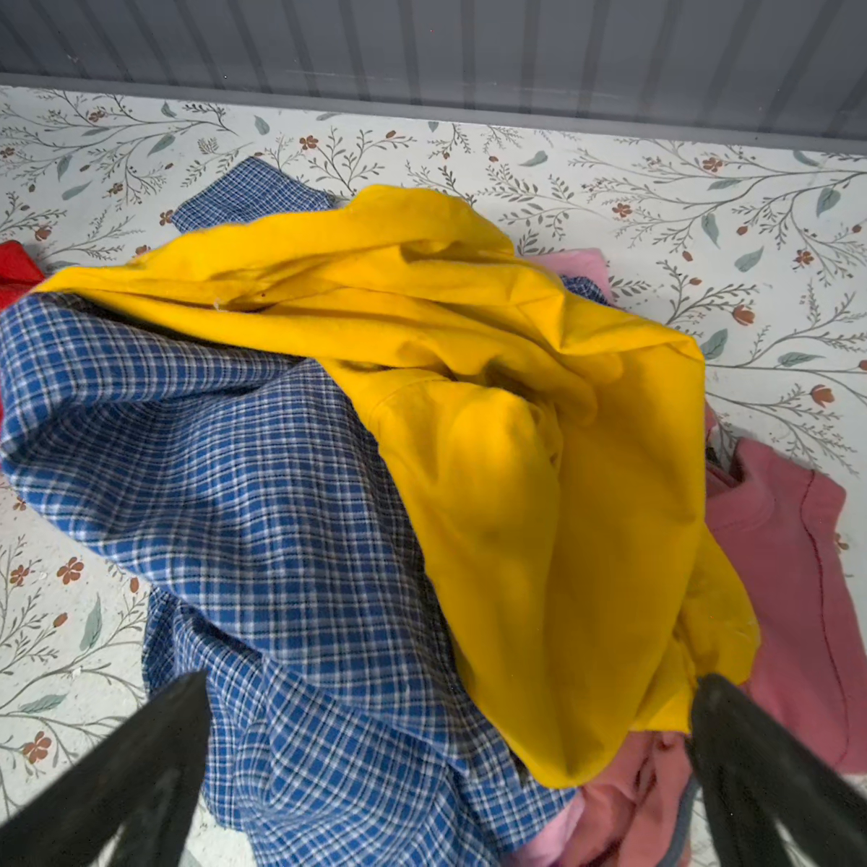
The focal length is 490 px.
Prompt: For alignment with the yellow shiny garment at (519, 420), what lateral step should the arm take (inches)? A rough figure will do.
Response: right by 1

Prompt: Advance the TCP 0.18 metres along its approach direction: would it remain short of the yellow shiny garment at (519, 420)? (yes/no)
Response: No.

